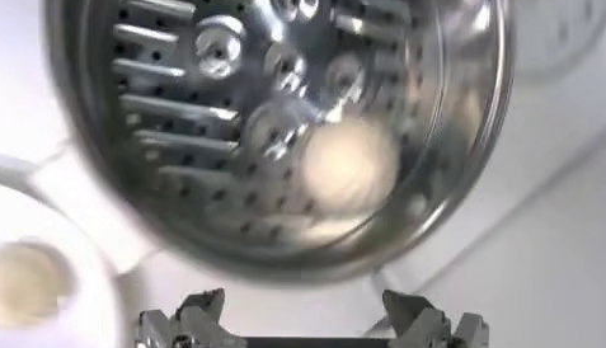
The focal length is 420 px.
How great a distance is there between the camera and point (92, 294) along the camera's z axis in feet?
1.36

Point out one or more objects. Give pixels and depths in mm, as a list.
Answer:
- steamer (179,52): 313 mm

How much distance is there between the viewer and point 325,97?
346mm

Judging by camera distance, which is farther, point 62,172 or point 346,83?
point 62,172

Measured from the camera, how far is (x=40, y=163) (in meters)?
0.40

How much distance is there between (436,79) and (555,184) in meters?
0.35

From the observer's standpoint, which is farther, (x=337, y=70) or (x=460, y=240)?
(x=460, y=240)

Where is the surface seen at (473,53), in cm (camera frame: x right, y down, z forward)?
(13.1, -9.2, 33.1)

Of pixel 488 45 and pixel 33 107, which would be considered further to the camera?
pixel 33 107

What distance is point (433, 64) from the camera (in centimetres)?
36.1

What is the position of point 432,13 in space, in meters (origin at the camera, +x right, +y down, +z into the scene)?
(0.106, -0.131, 0.354)

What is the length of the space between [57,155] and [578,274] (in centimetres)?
69.8

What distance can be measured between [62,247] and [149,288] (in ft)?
0.32

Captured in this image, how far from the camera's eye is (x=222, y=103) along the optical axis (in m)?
0.33

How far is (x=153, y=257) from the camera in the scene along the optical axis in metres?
0.43

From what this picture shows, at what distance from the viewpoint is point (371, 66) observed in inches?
13.93

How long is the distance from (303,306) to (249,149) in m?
0.24

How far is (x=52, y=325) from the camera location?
0.41 metres
